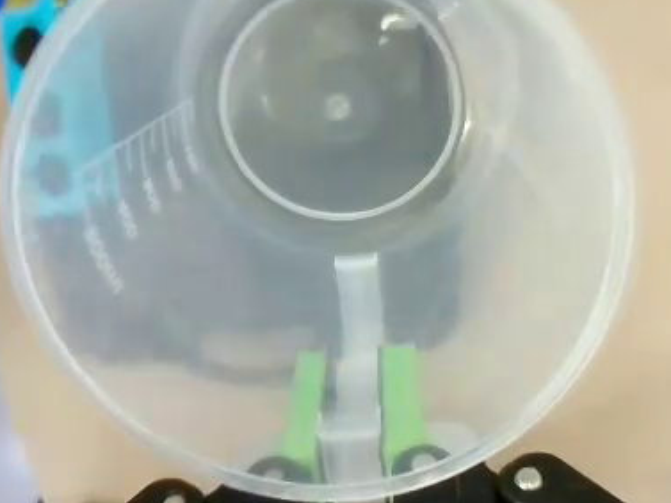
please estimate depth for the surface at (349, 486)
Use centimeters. 10 cm
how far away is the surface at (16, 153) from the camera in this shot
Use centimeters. 8 cm
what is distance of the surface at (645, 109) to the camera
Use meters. 0.40 m
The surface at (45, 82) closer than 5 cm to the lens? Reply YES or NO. NO
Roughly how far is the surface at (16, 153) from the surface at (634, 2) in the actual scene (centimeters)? 41 cm
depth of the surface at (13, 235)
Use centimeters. 9 cm
